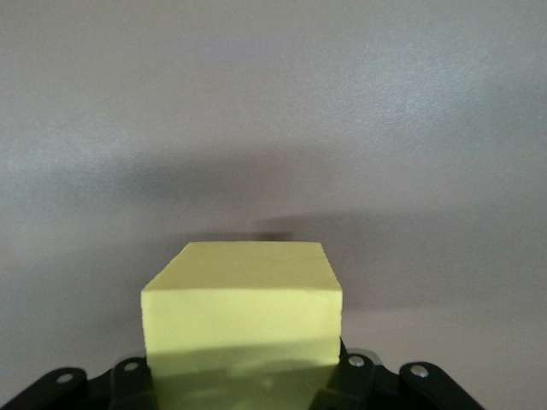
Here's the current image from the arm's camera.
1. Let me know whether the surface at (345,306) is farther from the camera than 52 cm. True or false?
False
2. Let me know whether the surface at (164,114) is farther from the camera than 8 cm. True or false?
True
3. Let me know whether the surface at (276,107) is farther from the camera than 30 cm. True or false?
False
